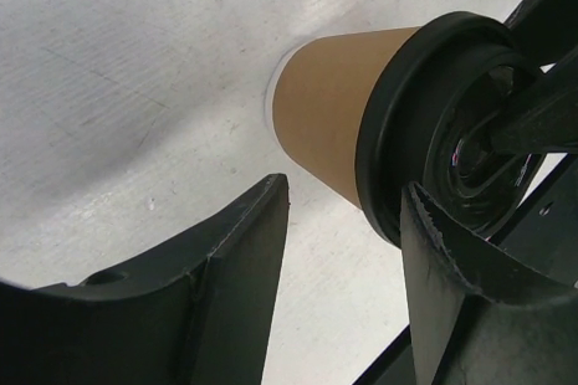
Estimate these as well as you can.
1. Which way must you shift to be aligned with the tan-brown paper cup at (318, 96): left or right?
left
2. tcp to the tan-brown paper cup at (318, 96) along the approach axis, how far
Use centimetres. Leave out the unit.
5
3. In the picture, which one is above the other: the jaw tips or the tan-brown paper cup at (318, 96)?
the tan-brown paper cup at (318, 96)
